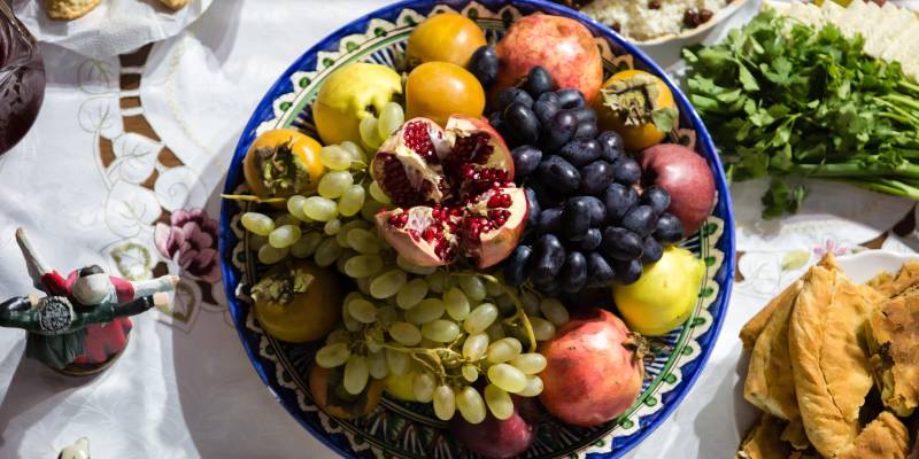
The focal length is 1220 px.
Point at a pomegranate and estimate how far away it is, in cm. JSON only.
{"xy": [449, 193], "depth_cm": 94.3}
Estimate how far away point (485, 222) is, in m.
0.904
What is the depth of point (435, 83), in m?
0.958
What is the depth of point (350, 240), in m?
0.947
